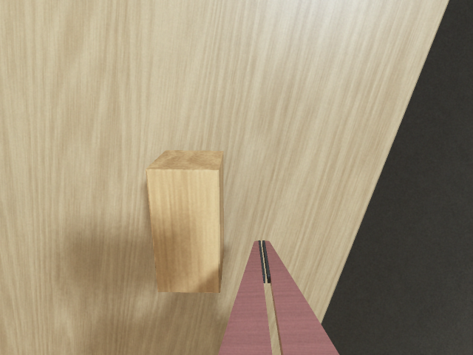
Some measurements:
**Question:** How far is the point at (417, 313) beyond the point at (152, 37) as seen from the camera?
A. 39.1 cm
B. 19.2 cm
**Answer:** B

**Question:** How far does the point at (354, 303) lie from the point of view of this shot?
A. 53.0 cm
B. 34.9 cm
**Answer:** A

**Question:** Compute the depth of the point at (359, 157) in camera coordinates.
A. 98.2 cm
B. 58.5 cm
C. 20.8 cm
D. 34.9 cm
**Answer:** C

**Question:** The point at (66, 293) vs the block at (187, 220): is the first one nearer the camera?
A. Yes
B. No
**Answer:** B

**Question:** How much distance separates the camera from the point at (346, 86)?
A. 38.1 cm
B. 19.2 cm
**Answer:** B

**Question:** For the log: distance between the point at (359, 157) and the block at (187, 220)?
A. 13.5 cm
B. 9.6 cm
C. 19.0 cm
**Answer:** A

